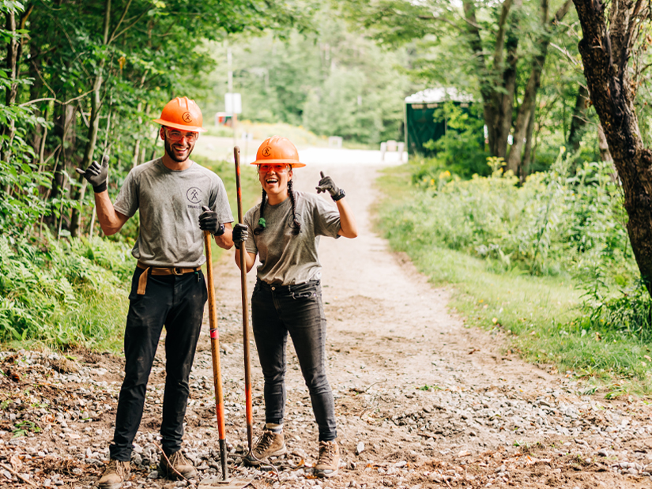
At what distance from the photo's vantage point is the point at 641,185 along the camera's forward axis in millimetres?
6079

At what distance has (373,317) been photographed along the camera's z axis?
806 centimetres

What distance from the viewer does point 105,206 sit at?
3.61 m

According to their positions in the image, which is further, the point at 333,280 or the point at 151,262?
the point at 333,280

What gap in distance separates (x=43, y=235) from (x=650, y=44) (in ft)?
25.3

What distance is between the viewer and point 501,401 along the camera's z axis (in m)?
5.09

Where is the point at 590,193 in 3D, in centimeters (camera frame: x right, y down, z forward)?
(458, -89, 1064)

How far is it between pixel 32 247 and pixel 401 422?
442 cm

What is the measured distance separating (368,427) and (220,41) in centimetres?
816

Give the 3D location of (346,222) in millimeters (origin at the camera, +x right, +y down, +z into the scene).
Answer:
(128, -138, 3820)

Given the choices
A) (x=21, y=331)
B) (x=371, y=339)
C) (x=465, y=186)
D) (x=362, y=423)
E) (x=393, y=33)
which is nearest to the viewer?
(x=362, y=423)

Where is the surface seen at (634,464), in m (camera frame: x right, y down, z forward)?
(1.86, 1.33, 3.73)

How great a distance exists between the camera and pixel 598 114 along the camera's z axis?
614 centimetres

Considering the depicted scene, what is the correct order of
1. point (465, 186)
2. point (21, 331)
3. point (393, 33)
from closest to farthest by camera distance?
point (21, 331) → point (465, 186) → point (393, 33)

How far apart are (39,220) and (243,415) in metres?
4.83

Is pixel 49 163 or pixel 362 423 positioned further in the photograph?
pixel 49 163

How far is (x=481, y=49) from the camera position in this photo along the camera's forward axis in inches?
676

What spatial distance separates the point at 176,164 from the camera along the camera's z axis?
12.5 feet

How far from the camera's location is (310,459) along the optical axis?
4.14m

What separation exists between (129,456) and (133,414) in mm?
262

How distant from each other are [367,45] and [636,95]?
2097 inches

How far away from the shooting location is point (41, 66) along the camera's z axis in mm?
7593

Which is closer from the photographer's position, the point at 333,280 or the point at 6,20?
the point at 6,20
